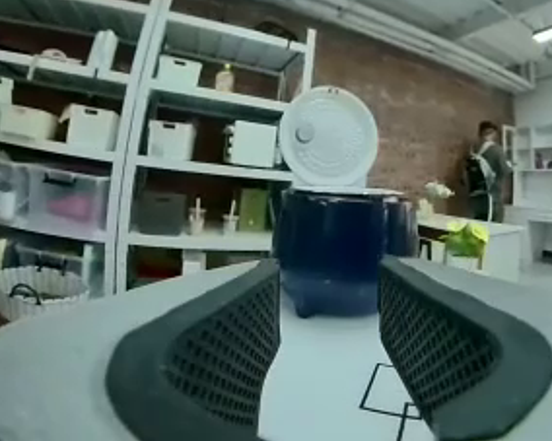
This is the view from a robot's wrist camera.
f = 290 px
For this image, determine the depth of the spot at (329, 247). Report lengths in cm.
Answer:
48.0 cm
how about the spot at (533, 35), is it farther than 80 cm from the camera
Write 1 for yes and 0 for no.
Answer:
1
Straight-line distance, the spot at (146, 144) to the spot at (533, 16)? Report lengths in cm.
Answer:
381.0 cm
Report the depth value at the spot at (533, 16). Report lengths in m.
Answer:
1.833 m
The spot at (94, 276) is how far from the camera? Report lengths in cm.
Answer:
155.1 cm
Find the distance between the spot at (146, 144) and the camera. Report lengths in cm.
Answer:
168.5 cm
